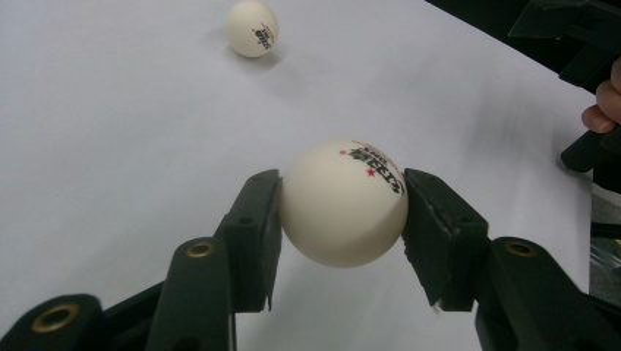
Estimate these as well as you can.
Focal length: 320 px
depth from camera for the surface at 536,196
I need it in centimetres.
Depth: 24.3 centimetres.

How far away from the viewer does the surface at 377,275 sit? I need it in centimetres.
Roughly 17.3 centimetres.

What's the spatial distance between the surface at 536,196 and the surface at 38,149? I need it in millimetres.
I'd say 328 millimetres.

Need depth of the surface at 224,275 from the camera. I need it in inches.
Maybe 2.4 inches.

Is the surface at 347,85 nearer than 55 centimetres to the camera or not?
yes

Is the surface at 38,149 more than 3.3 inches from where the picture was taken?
yes

